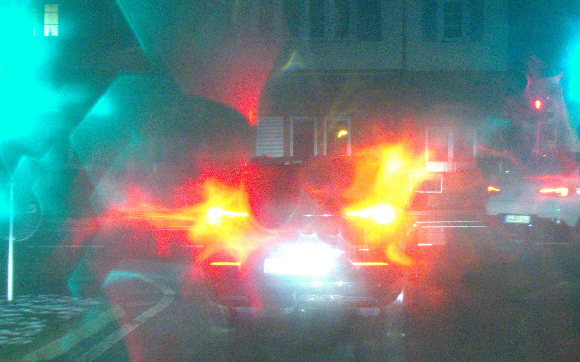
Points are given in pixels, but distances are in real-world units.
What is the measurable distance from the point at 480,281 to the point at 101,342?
23.2 ft

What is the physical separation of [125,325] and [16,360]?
5.29 feet

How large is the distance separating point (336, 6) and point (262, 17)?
2215 millimetres

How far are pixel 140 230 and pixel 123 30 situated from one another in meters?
6.52

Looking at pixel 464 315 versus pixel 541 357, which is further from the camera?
pixel 464 315

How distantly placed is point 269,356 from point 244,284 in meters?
0.60

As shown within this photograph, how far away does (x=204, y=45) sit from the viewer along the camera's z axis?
30.8 m

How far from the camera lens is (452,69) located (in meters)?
30.3

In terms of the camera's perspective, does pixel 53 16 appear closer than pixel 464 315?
No

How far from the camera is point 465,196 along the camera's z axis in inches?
1084

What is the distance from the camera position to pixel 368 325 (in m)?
8.40

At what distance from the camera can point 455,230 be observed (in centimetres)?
2757

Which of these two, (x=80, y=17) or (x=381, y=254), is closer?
(x=381, y=254)

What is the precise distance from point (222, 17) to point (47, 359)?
23.7 metres

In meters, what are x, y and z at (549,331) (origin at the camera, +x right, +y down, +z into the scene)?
(2.37, 1.39, 9.38)

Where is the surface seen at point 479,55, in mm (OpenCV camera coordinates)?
(5587, -3533, 30216)

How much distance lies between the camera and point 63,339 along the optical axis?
27.9 ft

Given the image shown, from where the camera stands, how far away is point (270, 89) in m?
30.6

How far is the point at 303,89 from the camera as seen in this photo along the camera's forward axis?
30.5 meters

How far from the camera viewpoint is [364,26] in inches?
1193

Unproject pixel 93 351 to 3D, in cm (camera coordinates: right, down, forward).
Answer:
(-156, 139, 831)

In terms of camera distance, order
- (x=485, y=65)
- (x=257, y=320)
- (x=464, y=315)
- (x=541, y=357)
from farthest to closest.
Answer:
(x=485, y=65), (x=464, y=315), (x=257, y=320), (x=541, y=357)

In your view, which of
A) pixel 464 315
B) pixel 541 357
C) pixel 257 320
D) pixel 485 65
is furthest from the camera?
pixel 485 65
